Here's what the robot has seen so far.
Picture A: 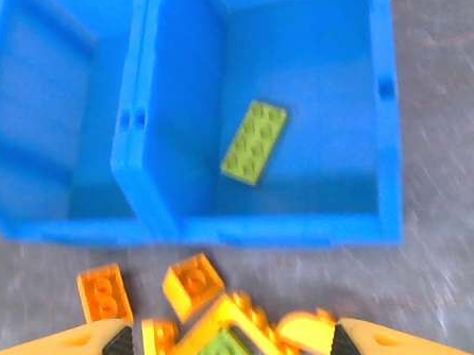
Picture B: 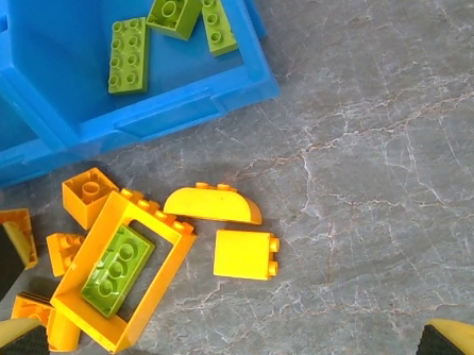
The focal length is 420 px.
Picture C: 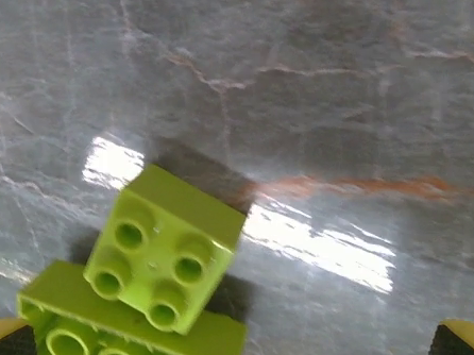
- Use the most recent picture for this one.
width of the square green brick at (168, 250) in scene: 3.1 cm
